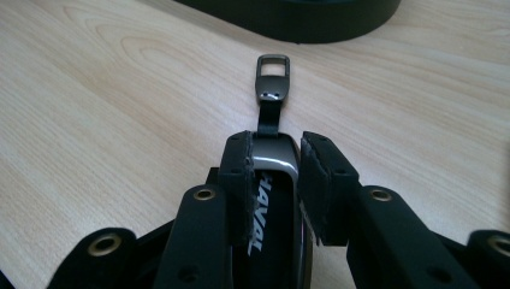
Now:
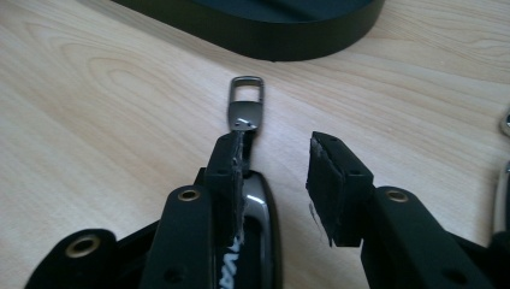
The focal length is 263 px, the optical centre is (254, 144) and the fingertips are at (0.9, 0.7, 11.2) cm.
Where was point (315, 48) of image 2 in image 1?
[338, 31]
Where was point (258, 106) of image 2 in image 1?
[284, 81]
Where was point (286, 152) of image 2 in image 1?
[310, 122]
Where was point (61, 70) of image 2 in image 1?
[96, 47]
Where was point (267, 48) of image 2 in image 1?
[291, 30]
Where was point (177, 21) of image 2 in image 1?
[205, 5]
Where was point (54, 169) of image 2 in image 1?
[89, 132]
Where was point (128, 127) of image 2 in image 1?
[159, 97]
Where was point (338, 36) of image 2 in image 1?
[359, 21]
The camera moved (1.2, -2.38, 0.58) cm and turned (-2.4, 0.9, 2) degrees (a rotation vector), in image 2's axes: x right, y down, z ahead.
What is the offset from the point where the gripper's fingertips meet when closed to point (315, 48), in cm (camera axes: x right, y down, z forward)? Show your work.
Match in image 1: (338, 31)
Lens distortion: small
Without the rotation = (338, 31) rotated by (2.4, -0.9, -2) degrees = (331, 15)
Parallax in y = 15 − 48 = -33 px
Pixels from centre = 15 − 144 = -129 px
Depth = (focal length × move down − pixels from centre × move ahead) ÷ parallax = (263 × (-2.38) − (-129) × 0.58) ÷ (-33) = (-625.94 − (-74.82)) ÷ (-33) = -551.12 ÷ (-33) = 16.7 cm
Right of the camera = (x − centre x) × depth ÷ focal length = (315 − 254) × 16.7 ÷ 263 = 3.9 cm
Down from the camera = (y − centre y) × depth ÷ focal length = (48 − 144) × 16.7 ÷ 263 = -6.1 cm
From the fingertips = (right, down, depth) − fingertips = (3.9, -6.1, 16.7) − (0.9, 0.7, 11.2) = (3.0, -6.8, 5.5) cm
Between the fingers? no
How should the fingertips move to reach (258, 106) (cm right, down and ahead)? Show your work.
Match in image 1: (284, 81)
Lens distortion: small
Without the rotation = (284, 81) rotated by (2.4, -0.9, -2) degrees = (278, 68)
Parallax in y = 68 − 106 = -38 px
Pixels from centre = 68 − 144 = -76 px
Depth = (focal length × move down − pixels from centre × move ahead) ÷ parallax = (263 × (-2.38) − (-76) × 0.58) ÷ (-38) = (-625.94 − (-44.08)) ÷ (-38) = -581.86 ÷ (-38) = 15.3 cm
Right of the camera = (x − centre x) × depth ÷ focal length = (258 − 254) × 15.3 ÷ 263 = 0.2 cm
Down from the camera = (y − centre y) × depth ÷ focal length = (106 − 144) × 15.3 ÷ 263 = -2.2 cm
From the fingertips = (right, down, depth) − fingertips = (0.2, -2.2, 15.3) − (0.9, 0.7, 11.2) = (-0.7, -2.9, 4.1) cm
Between the fingers? no
